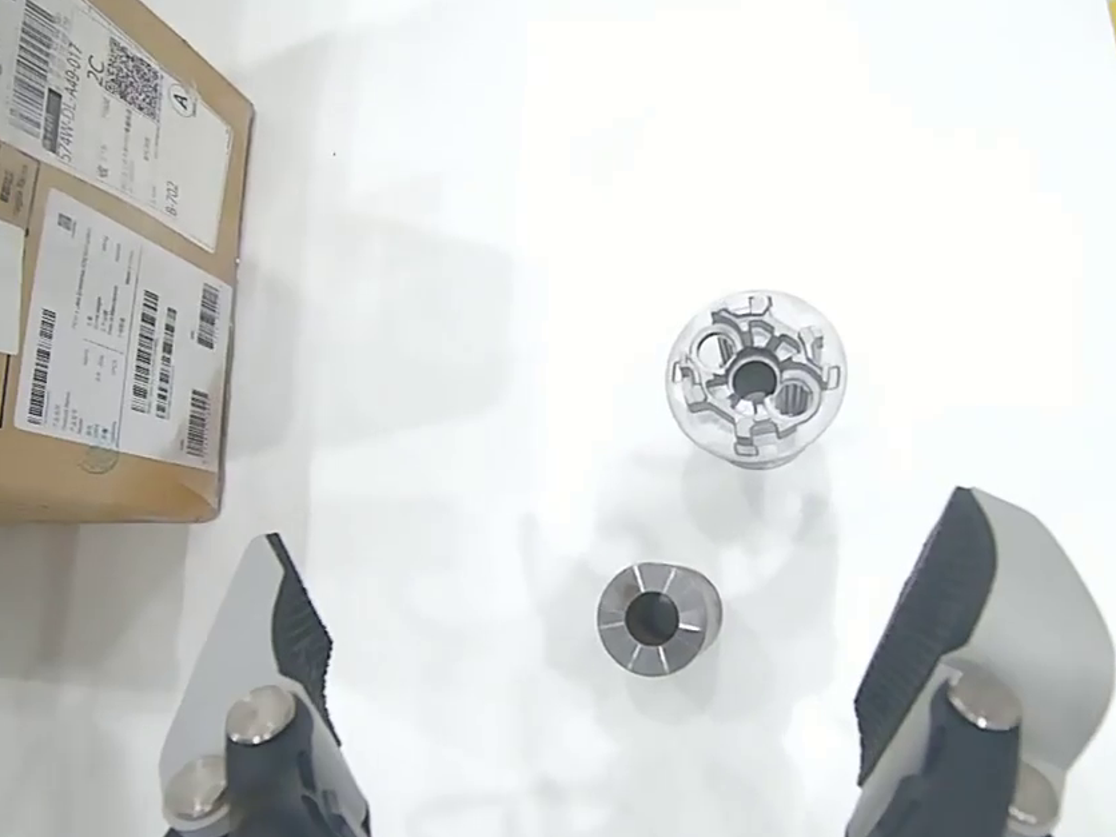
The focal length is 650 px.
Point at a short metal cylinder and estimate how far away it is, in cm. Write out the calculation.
Position in the image: (658, 614)
Endpoints: (597, 619), (721, 619)
Span in pixels = 721 - 597 = 124 px
Physical span ~ 4.7 cm
Distance from the camera = focal length * physical span / span in pixels = 650 * 4.7 / 124 = 24.6 cm
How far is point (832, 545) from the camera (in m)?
0.251
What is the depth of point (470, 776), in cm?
27.6
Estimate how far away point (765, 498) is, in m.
0.260
